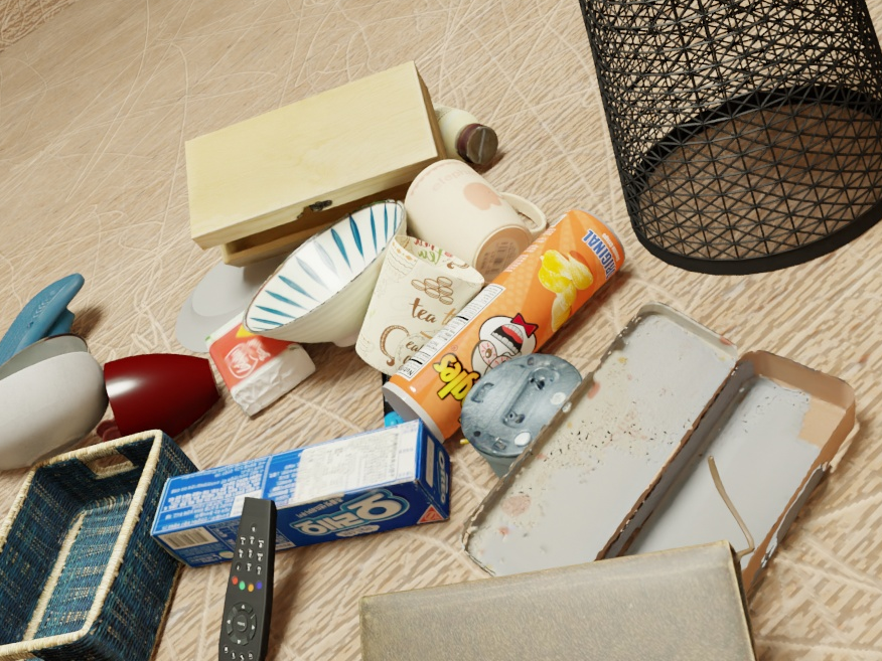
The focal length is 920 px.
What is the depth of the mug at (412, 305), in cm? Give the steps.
Edges: (445, 251), (368, 365)
Physical size ~ 11.4 cm
Size in pixels = sqrt((445 - 368)**2 + (365 - 251)**2) = 138 px
Distance = focal length * physical size / size in pixels = 920 * 11.4 / 138 = 76.0 cm
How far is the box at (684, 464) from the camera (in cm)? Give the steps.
Edges: (680, 312), (498, 576)
Physical size ~ 19.1 cm
Size in pixels = sqrt((680 - 498)**2 + (576 - 312)**2) = 321 px
Distance = focal length * physical size / size in pixels = 920 * 19.1 / 321 = 54.7 cm
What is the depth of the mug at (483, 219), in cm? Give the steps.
Edges: (412, 181), (524, 249)
Physical size ~ 11.6 cm
Size in pixels = sqrt((524 - 412)**2 + (249 - 181)**2) = 131 px
Distance = focal length * physical size / size in pixels = 920 * 11.6 / 131 = 81.5 cm
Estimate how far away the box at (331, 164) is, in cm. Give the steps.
Edges: (188, 212), (437, 123)
Physical size ~ 26.0 cm
Size in pixels = sqrt((437 - 188)**2 + (212 - 123)**2) = 264 px
Distance = focal length * physical size / size in pixels = 920 * 26.0 / 264 = 90.6 cm
